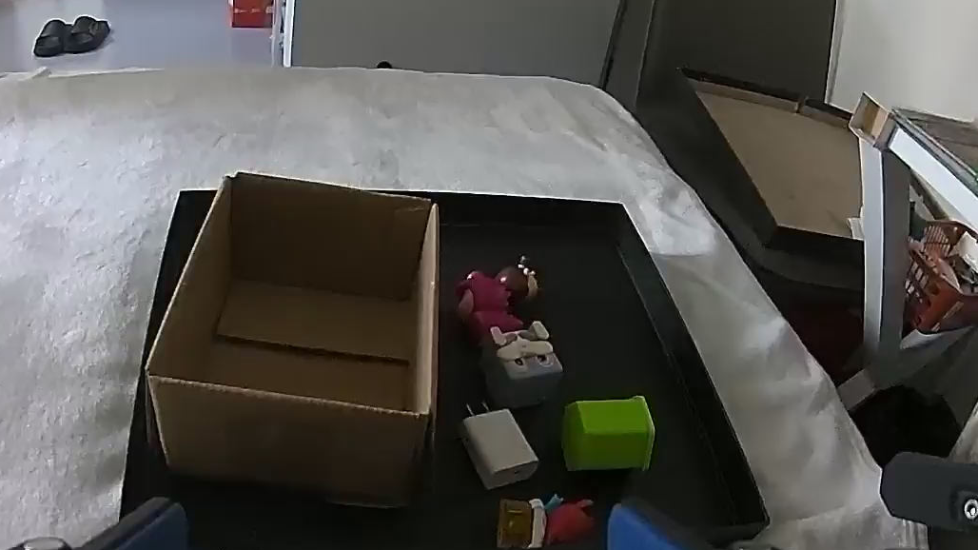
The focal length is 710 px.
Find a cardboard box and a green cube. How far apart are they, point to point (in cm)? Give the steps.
Cardboard box: at (289, 369), depth ≈ 45.9 cm
Green cube: at (611, 434), depth ≈ 40.8 cm
Gap in the image plane ≈ 20.2 cm
Depth gap = 45.9 - 40.8 = 5.1 cm
Total distance = √(gap in the image plane² + depth gap²) = √(20.2² + 5.1²) = 20.8 cm
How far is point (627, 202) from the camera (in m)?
0.698
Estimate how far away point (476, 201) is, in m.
0.594
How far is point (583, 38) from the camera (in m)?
1.780
